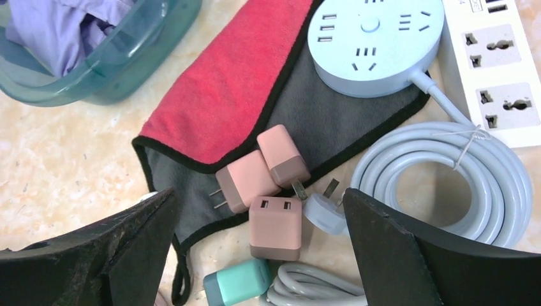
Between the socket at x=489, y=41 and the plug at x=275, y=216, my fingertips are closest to the plug.
